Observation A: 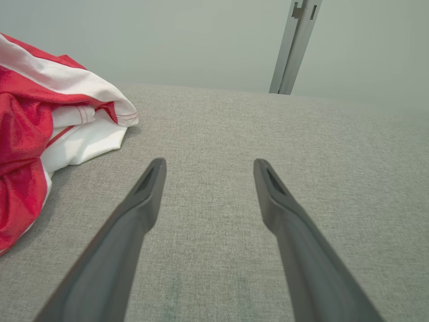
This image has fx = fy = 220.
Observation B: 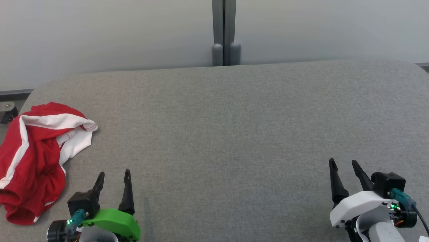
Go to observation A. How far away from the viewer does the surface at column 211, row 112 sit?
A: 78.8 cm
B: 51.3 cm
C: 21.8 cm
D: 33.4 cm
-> D
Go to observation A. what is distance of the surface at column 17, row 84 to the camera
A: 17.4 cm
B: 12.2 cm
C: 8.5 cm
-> A
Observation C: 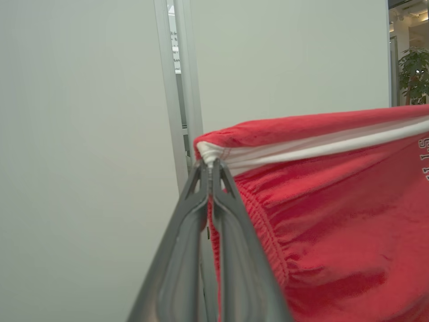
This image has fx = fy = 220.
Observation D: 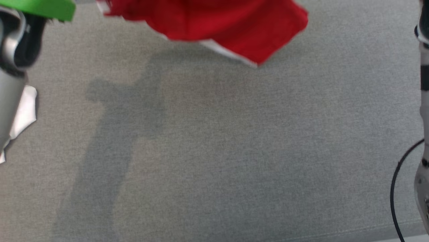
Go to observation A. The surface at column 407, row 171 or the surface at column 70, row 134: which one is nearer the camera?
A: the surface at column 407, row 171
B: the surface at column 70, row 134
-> B
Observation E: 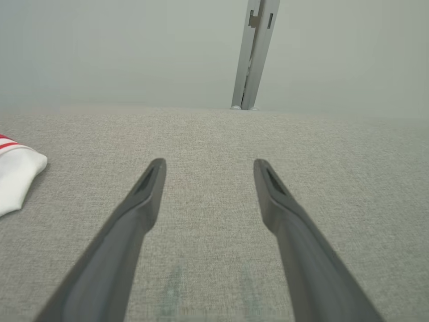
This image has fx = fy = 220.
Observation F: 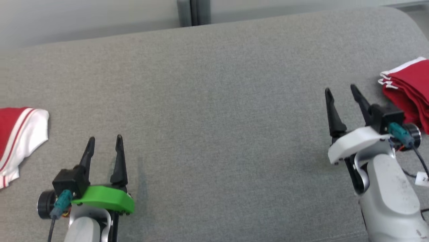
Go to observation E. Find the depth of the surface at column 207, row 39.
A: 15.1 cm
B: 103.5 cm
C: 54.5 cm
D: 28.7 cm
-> C
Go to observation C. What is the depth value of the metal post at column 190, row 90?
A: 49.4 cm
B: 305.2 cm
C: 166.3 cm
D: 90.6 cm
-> A
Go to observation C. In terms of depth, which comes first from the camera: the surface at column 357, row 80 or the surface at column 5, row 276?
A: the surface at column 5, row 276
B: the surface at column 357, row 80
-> A
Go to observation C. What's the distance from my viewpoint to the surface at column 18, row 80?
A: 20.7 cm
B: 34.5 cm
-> B
